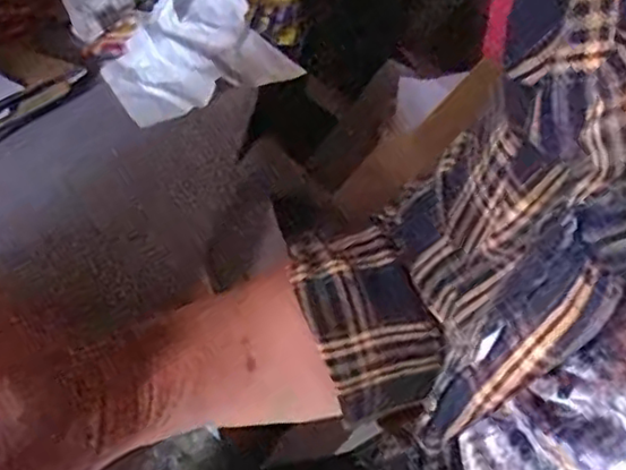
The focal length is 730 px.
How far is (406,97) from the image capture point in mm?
857

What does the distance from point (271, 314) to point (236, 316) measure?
16mm

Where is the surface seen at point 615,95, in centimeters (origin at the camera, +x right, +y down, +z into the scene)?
(7.7, -3.6, 19.0)

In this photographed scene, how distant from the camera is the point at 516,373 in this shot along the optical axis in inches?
8.40

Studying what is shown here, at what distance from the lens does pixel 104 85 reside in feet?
2.21

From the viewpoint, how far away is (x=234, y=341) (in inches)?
12.59

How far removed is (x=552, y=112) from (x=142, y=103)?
48.0 centimetres

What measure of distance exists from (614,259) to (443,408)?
0.08 metres

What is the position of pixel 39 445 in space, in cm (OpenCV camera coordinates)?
(-9.6, 7.4, 25.4)

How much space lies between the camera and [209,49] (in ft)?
2.21

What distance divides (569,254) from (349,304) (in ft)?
0.49

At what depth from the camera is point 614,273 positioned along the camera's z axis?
186mm

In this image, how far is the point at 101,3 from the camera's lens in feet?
2.43

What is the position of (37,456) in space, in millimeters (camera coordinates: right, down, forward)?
(-97, 78, 254)

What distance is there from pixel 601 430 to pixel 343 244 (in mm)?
181

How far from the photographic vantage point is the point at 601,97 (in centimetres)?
19.4

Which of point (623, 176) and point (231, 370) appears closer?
point (623, 176)

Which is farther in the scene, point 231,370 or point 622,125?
point 231,370

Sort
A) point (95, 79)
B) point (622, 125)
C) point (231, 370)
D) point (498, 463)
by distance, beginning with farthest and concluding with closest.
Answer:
point (95, 79)
point (231, 370)
point (498, 463)
point (622, 125)

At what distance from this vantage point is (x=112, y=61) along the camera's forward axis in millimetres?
699

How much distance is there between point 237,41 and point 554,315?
0.55m

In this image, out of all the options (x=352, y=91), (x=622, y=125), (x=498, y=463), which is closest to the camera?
(x=622, y=125)

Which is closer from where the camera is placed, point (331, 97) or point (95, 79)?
point (95, 79)
